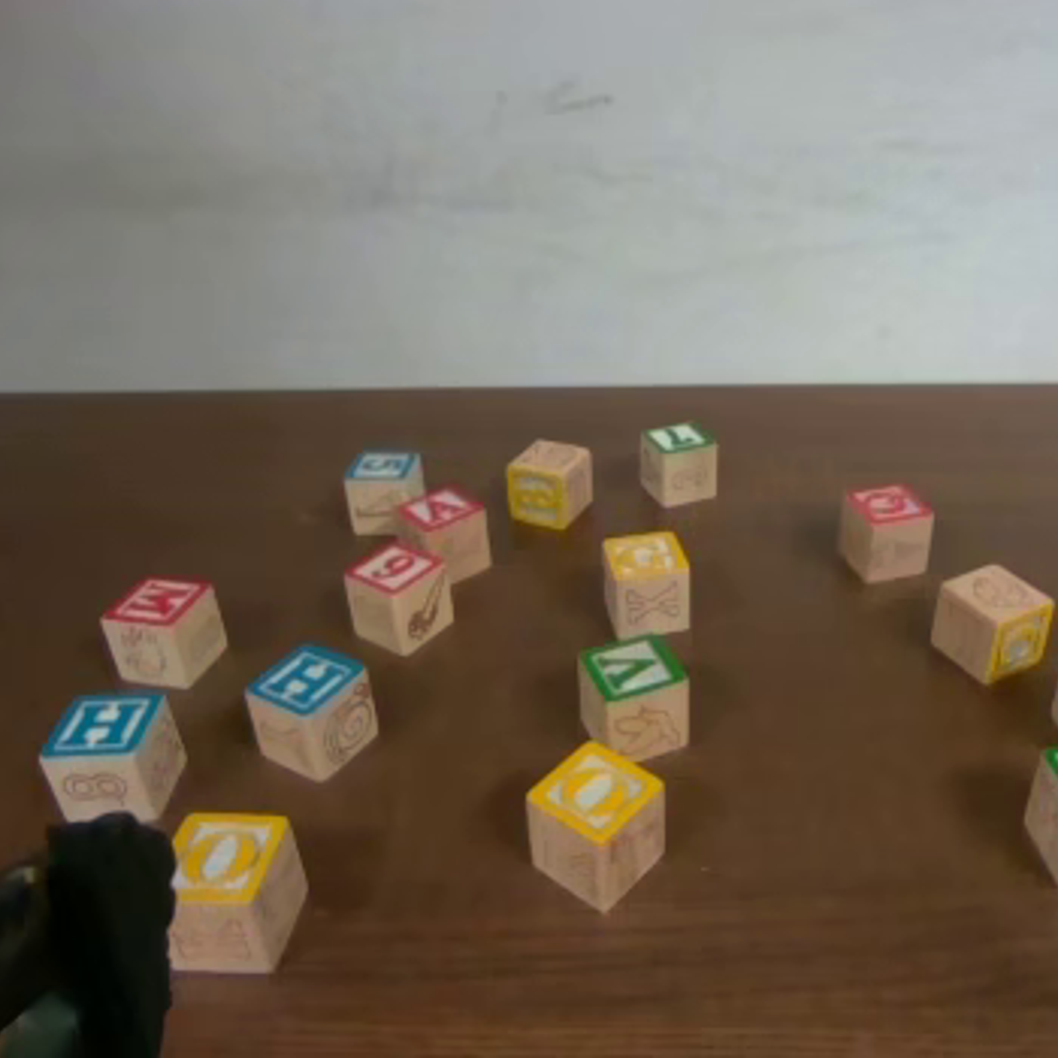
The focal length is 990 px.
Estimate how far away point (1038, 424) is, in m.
0.580
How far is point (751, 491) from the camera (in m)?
0.513
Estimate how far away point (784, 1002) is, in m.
0.266
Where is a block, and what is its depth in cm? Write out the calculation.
Pixel: (597, 802)
Opposite edges: (547, 872), (646, 774)
Size in the image = sqrt((646 - 547)**2 + (872 - 774)**2) = 139 px
Actual size ~ 4.3 cm
Distance from the camera = focal length * actual size / size in the image = 990 * 4.3 / 139 = 30.6 cm
